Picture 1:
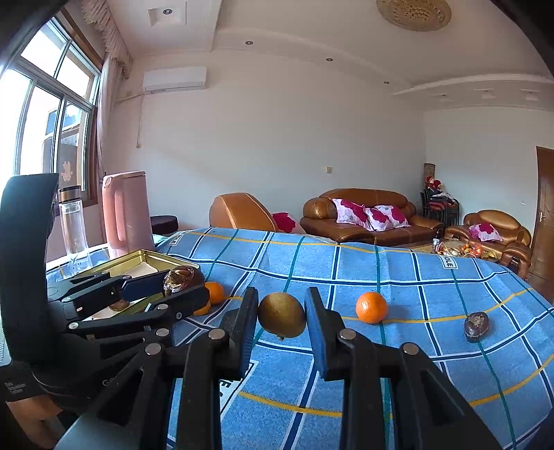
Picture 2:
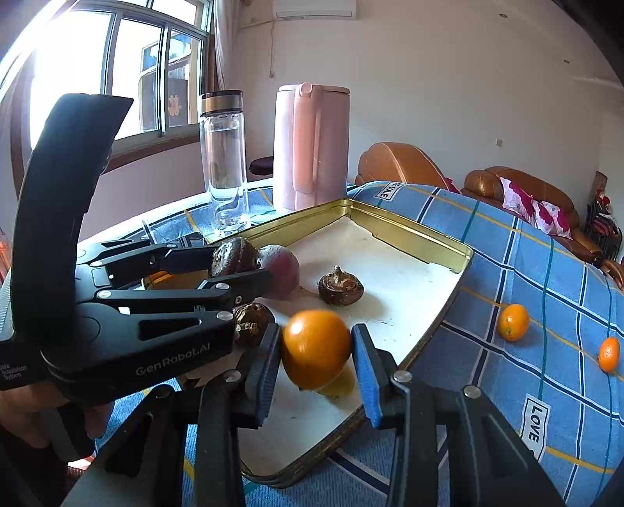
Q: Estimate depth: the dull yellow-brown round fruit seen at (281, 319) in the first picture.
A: In camera coordinates, the dull yellow-brown round fruit seen at (281, 319) in the first picture has a depth of 0.108 m.
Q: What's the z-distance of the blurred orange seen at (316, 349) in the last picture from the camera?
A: The z-distance from the camera to the blurred orange seen at (316, 349) in the last picture is 0.096 m.
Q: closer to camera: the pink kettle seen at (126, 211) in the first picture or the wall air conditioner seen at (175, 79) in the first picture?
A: Between the wall air conditioner seen at (175, 79) in the first picture and the pink kettle seen at (126, 211) in the first picture, the nearer to the camera turns out to be the pink kettle.
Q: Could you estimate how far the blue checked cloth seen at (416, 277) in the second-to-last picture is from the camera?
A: The estimated depth of the blue checked cloth seen at (416, 277) in the second-to-last picture from the camera is 0.312 m.
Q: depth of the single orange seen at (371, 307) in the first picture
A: The z-distance from the camera to the single orange seen at (371, 307) in the first picture is 0.252 m.
